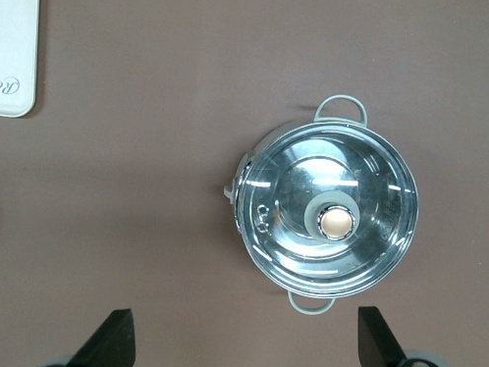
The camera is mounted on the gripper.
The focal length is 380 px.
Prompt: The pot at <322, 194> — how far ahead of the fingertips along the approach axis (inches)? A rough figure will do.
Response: 12 inches.

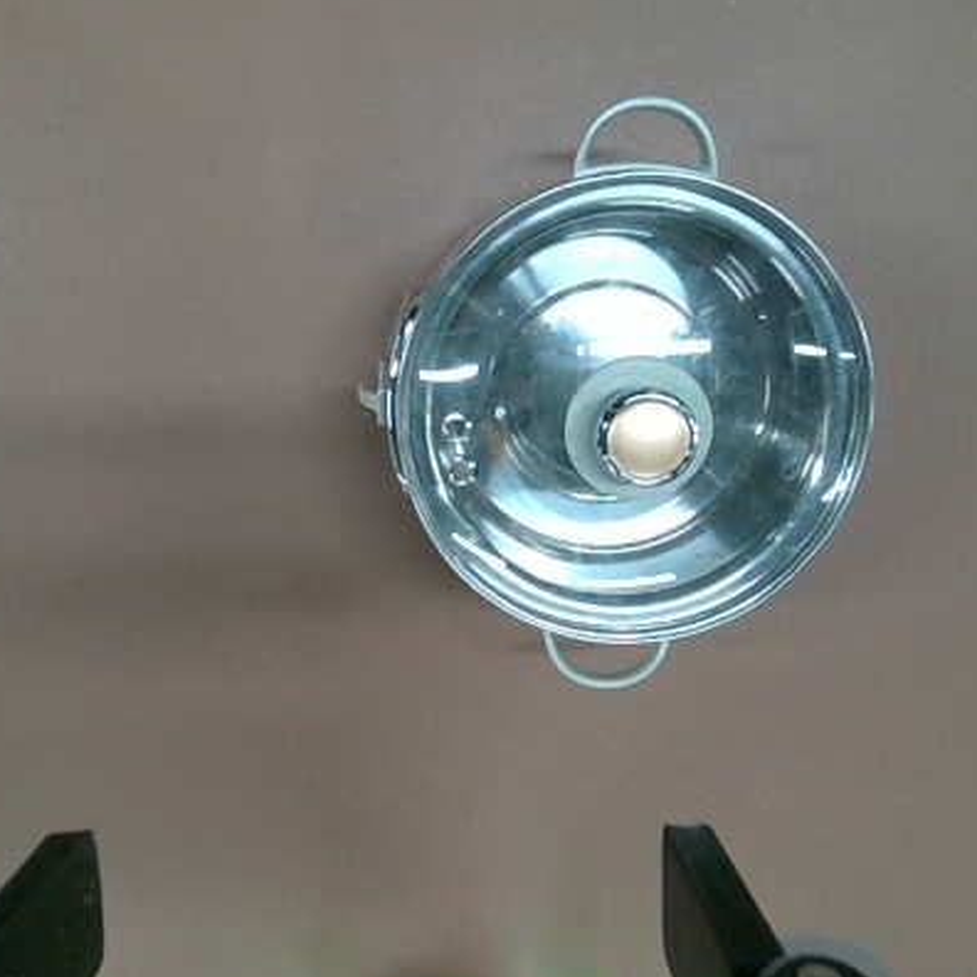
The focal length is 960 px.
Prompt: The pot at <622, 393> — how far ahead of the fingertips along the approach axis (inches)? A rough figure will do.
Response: 11 inches.

